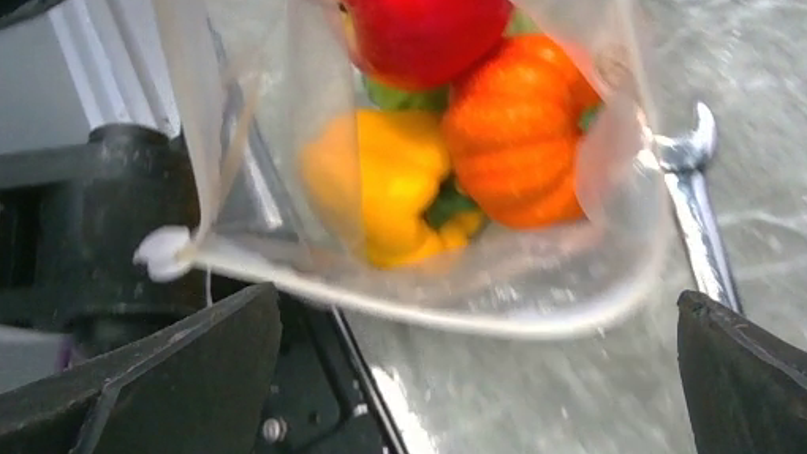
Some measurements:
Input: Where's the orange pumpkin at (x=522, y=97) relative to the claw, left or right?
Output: right
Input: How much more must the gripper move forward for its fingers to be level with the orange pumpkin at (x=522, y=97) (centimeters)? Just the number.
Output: 12.4
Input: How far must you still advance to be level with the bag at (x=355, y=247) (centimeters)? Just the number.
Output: 9.7
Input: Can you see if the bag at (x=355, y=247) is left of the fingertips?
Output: Yes.
